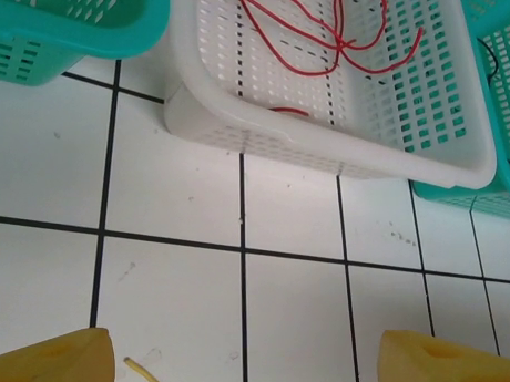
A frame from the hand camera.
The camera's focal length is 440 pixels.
Where, right or left, would the white basket seen at (414, 122) be in a left-right mirrored copy of the picture?
Answer: Left
Sliding the white basket seen at (414, 122) straight sideways out of the frame, which way is the longer trip, right or left?
Answer: Left
